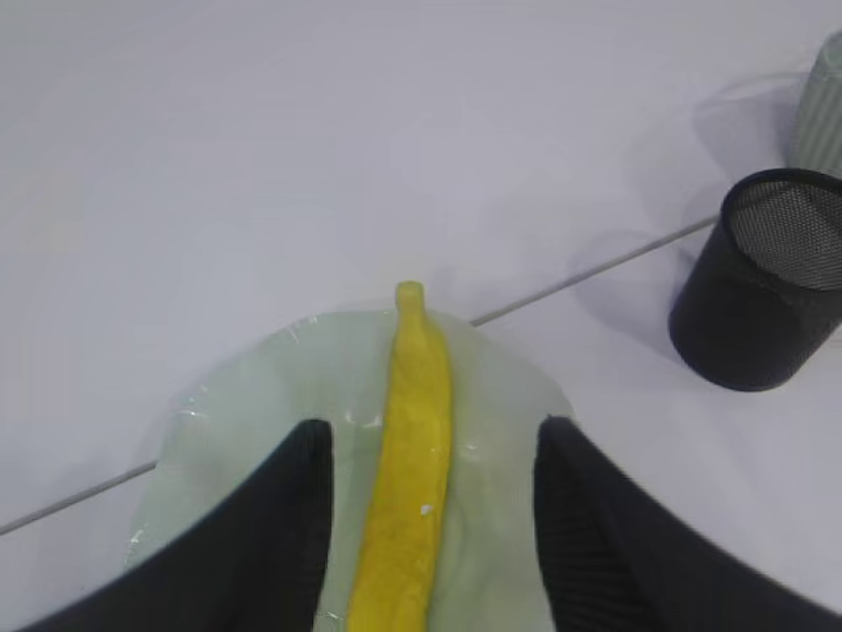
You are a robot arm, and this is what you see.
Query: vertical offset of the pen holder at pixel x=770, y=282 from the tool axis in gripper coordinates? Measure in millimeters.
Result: 33 millimeters down
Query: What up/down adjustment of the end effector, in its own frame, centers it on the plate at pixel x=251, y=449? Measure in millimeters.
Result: 131 millimeters down
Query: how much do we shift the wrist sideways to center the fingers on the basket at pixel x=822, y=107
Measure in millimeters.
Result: 247 millimeters right
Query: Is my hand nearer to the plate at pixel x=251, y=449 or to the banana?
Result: the banana
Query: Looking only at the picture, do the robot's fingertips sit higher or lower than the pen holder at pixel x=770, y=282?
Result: lower
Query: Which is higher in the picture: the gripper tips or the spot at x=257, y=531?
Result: the gripper tips
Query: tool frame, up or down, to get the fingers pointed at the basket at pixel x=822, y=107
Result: up
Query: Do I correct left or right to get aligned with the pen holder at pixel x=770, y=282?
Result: right
